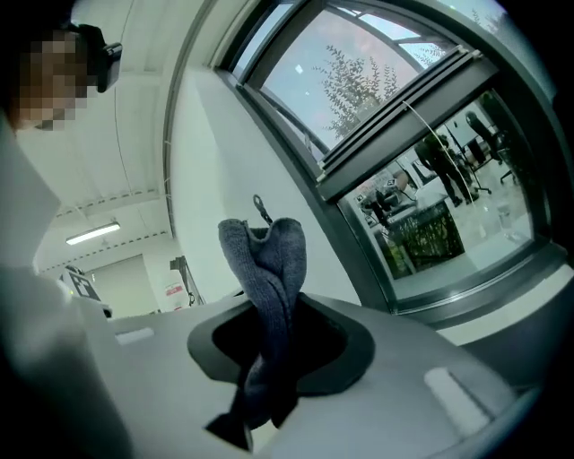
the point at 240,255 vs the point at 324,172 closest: The point at 240,255
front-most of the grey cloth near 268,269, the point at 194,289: The grey cloth near 268,269
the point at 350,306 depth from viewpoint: 7.1 cm
